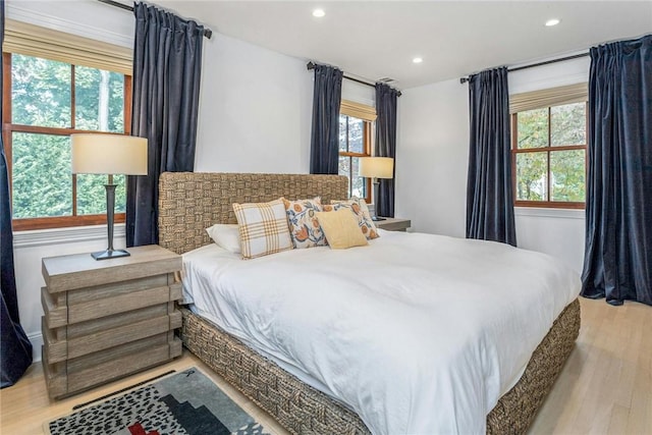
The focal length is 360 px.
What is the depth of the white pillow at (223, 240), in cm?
269.1
